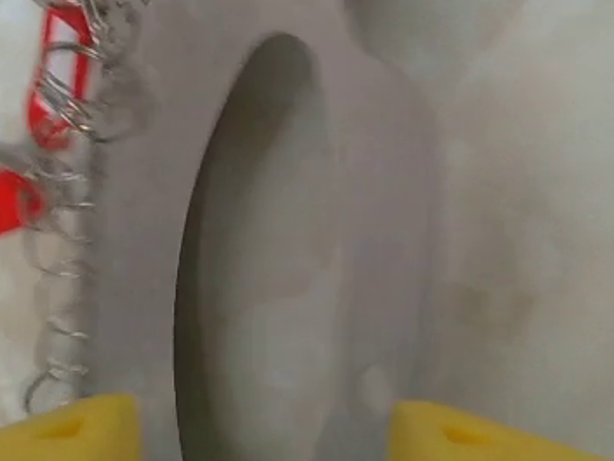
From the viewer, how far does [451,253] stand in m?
0.139

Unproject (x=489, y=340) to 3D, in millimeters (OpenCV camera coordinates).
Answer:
(35, 21, 137)

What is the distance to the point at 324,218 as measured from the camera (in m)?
0.155

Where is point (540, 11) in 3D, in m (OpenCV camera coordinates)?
(0.042, -0.040, 0.124)

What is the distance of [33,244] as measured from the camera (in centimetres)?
22.0

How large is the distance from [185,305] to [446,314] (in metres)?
0.074

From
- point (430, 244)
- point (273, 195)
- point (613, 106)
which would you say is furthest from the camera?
point (273, 195)

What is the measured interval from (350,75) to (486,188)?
0.034 meters

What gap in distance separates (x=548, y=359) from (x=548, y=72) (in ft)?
0.172

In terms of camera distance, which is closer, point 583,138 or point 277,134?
point 583,138

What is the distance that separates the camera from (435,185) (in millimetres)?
139

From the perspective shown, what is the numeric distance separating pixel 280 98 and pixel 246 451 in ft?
0.292

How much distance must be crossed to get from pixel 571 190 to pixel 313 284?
0.197 feet

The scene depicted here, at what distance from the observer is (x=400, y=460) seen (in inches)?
3.56

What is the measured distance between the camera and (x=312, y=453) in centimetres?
16.3

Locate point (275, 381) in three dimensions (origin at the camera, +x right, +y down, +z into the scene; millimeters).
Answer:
(-8, 36, 169)

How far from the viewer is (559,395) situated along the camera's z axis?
0.131 meters

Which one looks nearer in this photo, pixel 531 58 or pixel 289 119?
pixel 531 58

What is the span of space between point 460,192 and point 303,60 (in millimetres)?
47

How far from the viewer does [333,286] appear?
0.156m

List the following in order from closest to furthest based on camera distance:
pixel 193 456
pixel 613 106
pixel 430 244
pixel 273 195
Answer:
1. pixel 613 106
2. pixel 430 244
3. pixel 273 195
4. pixel 193 456

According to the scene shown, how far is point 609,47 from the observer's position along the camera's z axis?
0.118 m

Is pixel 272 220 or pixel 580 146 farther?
pixel 272 220
